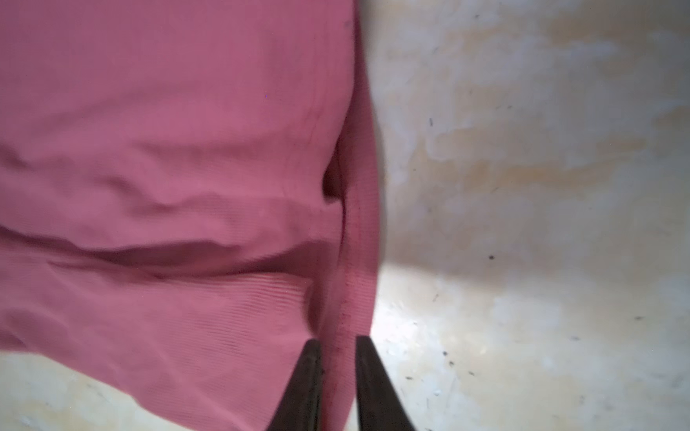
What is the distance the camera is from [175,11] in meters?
0.117

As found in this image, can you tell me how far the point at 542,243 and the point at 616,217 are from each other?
0.086 ft

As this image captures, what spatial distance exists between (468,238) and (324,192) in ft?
0.220

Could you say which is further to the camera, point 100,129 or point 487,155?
point 100,129

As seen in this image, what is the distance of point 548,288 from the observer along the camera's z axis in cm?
11.6

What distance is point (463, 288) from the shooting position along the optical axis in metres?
0.123

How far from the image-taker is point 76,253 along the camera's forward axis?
160 millimetres

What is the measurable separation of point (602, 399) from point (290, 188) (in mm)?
160

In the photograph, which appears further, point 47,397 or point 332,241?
point 47,397

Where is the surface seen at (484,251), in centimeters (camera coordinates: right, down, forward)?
(6.1, 1.5, 11.9)

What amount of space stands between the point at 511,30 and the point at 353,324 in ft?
0.445

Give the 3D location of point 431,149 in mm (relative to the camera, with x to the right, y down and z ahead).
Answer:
(37, -27, 117)

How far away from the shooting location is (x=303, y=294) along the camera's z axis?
0.423 ft

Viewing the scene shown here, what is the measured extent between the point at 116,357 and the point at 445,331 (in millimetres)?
210

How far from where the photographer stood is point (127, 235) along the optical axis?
146mm

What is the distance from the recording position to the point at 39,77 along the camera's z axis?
5.50 inches

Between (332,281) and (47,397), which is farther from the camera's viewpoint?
(47,397)

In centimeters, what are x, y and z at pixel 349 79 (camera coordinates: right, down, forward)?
(0.2, -5.4, 11.1)

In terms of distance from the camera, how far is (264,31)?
11.1cm

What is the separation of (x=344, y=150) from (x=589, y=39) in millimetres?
97

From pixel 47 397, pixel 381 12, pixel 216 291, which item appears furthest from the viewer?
pixel 47 397

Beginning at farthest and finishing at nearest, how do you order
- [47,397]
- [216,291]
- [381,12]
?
1. [47,397]
2. [216,291]
3. [381,12]

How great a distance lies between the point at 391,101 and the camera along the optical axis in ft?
0.383
